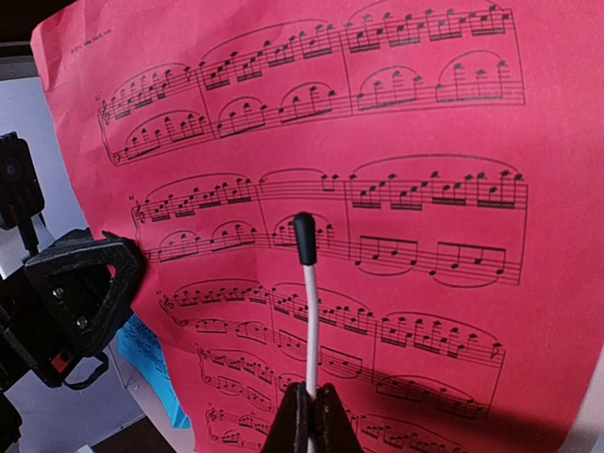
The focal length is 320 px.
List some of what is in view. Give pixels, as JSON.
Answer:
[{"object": "retainer wire", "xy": [312, 313]}]

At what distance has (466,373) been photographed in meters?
0.09

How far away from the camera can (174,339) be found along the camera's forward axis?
0.16 meters

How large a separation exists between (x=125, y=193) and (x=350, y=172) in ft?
0.31

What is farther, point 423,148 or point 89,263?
point 89,263

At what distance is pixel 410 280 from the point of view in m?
0.09

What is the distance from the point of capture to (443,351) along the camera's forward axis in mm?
92

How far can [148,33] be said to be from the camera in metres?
0.10

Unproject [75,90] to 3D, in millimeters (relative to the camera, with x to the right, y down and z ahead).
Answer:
(-102, -60, 108)

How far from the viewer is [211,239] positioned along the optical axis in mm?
124

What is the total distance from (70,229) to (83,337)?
0.65 metres

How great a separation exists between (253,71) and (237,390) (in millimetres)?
158

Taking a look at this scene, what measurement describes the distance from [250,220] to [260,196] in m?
0.01

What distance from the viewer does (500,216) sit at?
0.255 feet

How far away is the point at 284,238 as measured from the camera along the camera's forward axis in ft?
0.37

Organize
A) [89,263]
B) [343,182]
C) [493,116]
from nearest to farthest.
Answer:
1. [493,116]
2. [343,182]
3. [89,263]

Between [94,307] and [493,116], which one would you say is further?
[94,307]

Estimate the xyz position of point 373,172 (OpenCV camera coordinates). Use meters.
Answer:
(0.019, -0.015, 0.089)
